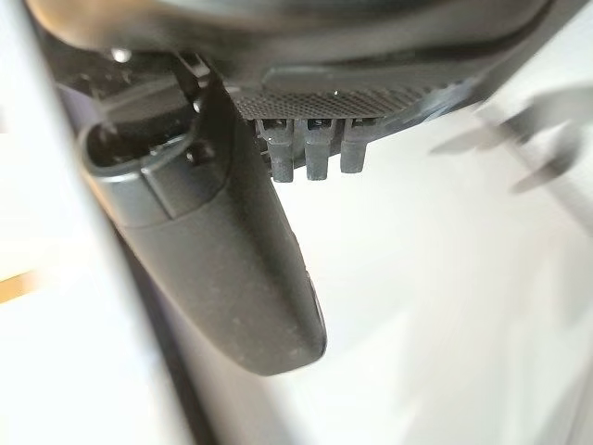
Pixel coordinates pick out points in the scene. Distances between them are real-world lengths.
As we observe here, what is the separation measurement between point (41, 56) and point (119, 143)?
1.653ft

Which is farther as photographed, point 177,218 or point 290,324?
point 290,324

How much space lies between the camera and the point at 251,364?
0.09 metres

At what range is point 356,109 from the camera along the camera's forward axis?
0.08 m

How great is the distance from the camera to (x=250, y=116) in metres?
0.09

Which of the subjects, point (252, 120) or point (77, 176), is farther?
point (77, 176)

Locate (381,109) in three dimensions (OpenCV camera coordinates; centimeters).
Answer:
(2.5, -3.5, 8.1)

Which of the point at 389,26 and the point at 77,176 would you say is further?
the point at 77,176

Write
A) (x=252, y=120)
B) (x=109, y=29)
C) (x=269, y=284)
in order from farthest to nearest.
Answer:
(x=252, y=120) > (x=269, y=284) > (x=109, y=29)

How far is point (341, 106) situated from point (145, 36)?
5.1 cm

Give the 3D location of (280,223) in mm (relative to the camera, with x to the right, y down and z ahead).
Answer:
(-4, -2, 69)

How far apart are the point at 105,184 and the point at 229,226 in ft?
0.07

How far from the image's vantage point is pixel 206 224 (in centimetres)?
5.4

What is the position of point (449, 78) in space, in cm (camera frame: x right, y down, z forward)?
(3.5, -3.5, 6.4)

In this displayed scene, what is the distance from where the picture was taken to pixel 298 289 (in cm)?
7.7

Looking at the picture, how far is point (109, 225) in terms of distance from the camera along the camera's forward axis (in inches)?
10.22

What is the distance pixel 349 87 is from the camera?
6.7cm

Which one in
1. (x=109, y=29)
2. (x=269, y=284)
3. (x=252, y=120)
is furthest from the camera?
(x=252, y=120)

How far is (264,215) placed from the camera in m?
0.06

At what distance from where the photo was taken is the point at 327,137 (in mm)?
123

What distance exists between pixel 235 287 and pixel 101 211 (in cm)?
26.0
